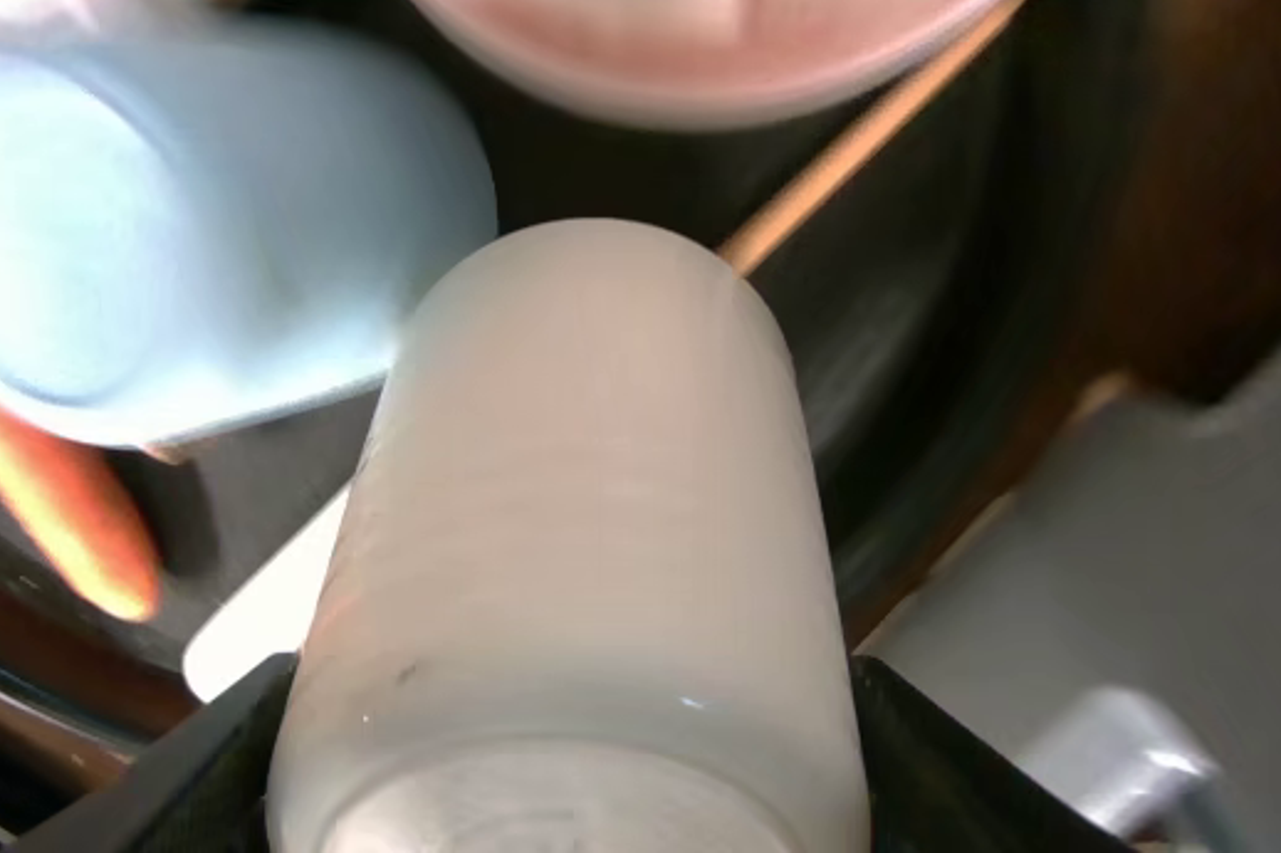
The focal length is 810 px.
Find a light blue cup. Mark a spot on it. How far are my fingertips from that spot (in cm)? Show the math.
Where the fingertips would meet: pixel (565, 701), depth: about 9.5 cm
Light blue cup: pixel (204, 201), depth: about 10.0 cm
Forward = object depth - fingertip depth = 10.0 - 9.5 = 0.5 cm
Right of the fingertips: about -4.5 cm
Down from the fingertips: about -6.0 cm
Distance = sqrt(forward^2 + right^2 + down^2) = sqrt(0.5^2 + (-4.5)^2 + (-6.0)^2) = 7.5 cm
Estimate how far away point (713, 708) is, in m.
0.066
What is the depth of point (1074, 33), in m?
0.148
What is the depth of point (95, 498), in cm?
20.6
